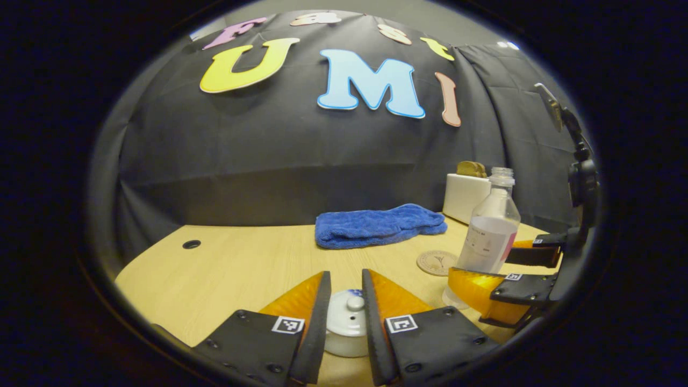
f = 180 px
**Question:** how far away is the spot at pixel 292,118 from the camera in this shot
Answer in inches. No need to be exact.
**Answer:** 18 inches

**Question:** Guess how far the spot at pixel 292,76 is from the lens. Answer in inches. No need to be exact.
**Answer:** 17 inches

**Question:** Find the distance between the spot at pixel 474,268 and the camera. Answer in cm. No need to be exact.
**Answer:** 14 centimetres

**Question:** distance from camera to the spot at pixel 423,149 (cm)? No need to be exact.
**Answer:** 57 centimetres

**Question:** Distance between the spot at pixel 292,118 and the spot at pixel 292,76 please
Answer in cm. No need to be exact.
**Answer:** 19 centimetres

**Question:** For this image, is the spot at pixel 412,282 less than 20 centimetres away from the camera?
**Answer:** Nope

